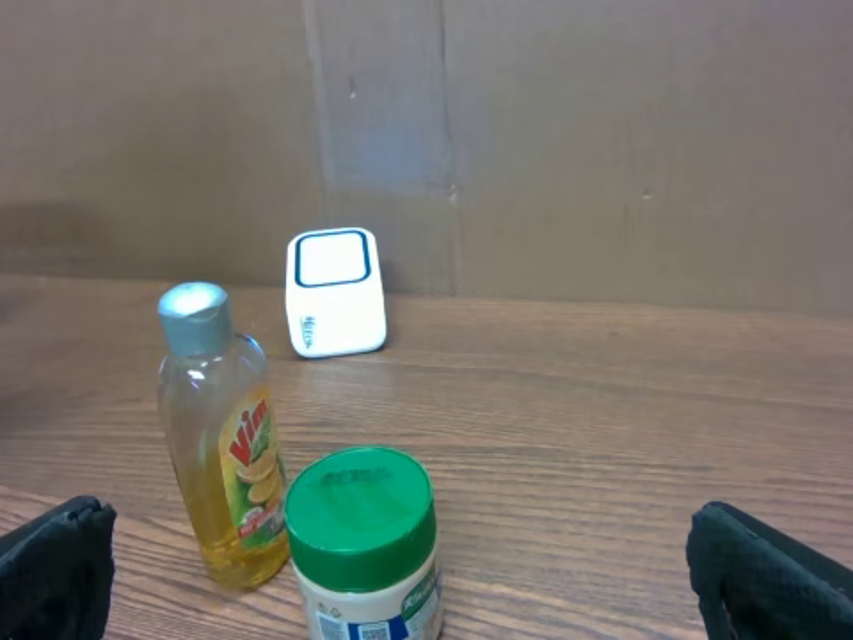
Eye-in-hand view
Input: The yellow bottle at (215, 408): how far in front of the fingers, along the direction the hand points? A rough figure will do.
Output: I'd say 15 cm.
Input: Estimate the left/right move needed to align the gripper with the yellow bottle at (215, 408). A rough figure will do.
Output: 9 cm left or so.
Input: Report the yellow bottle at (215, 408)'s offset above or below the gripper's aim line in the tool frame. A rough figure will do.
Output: It's 8 cm down in the gripper's frame.
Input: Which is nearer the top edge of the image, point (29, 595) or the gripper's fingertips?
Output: The gripper's fingertips are nearer the top of the image than point (29, 595).
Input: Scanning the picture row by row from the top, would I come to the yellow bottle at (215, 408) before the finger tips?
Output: Yes.
